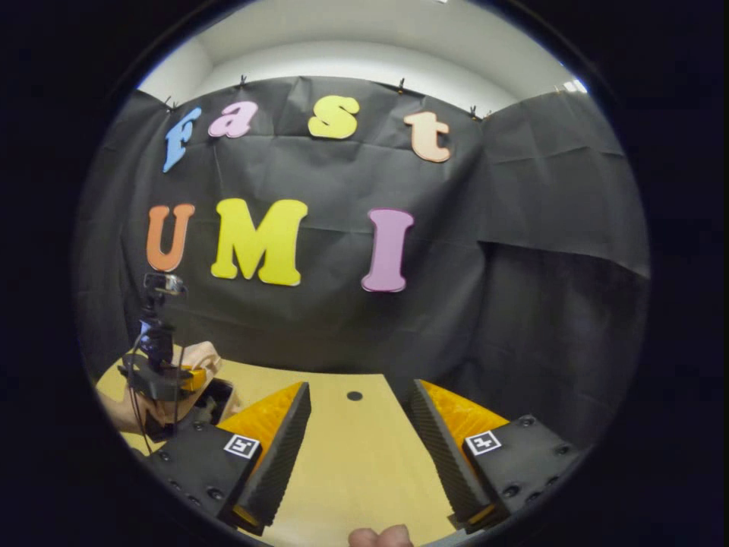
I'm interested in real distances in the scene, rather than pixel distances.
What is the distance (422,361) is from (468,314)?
293 mm

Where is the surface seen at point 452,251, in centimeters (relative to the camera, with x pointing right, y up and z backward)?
(34.6, 10.3, -93.6)

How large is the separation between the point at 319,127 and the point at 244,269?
0.65 meters

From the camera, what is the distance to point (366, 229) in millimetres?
835

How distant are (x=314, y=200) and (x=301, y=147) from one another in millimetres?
244

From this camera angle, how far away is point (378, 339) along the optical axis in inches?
35.56

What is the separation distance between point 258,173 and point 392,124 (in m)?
0.55

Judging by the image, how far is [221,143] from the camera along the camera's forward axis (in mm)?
729

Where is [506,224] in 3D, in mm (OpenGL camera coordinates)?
(559, 233, -857)

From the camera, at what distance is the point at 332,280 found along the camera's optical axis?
0.84 meters

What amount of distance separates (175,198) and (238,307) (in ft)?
1.80

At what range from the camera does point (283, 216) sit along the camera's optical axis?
0.79m

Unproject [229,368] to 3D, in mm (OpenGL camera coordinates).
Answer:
(-519, -400, -792)

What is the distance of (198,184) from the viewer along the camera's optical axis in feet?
2.42

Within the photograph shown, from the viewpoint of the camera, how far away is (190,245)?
2.490ft

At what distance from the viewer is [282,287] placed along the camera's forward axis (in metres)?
0.83

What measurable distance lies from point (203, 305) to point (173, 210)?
0.44 meters

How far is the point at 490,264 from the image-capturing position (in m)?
0.93
